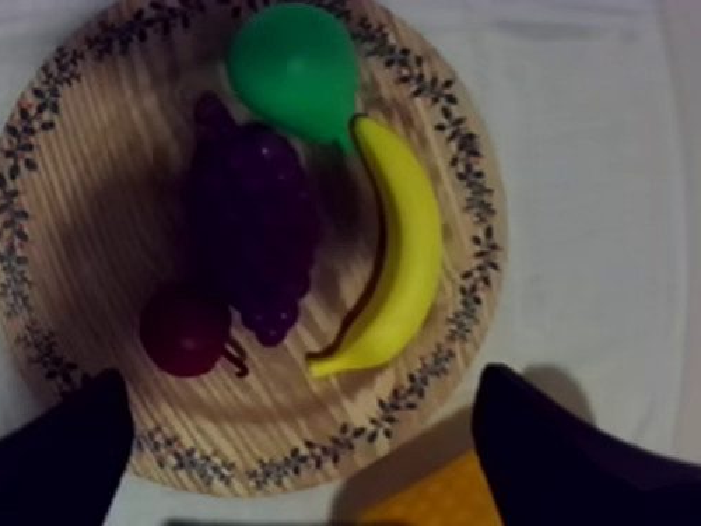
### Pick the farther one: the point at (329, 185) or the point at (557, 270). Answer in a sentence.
The point at (557, 270) is the farther one.

